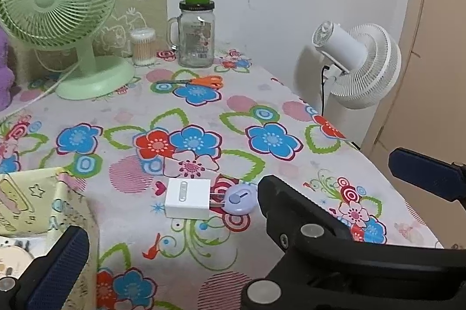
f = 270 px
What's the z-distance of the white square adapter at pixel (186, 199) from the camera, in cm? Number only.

27

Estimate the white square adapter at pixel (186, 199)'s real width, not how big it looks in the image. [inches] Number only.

2

